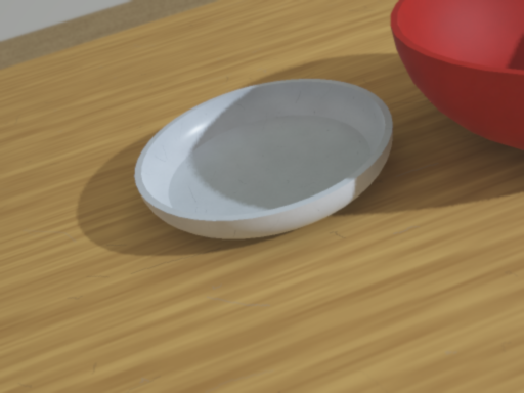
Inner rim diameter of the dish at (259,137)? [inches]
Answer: around 4in
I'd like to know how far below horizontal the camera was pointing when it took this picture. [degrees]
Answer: around 35°
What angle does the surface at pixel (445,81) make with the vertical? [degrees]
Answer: around 9°
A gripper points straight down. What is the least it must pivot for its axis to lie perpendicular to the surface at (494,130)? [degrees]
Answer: around 57°
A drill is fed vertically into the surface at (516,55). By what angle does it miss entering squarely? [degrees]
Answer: around 37°
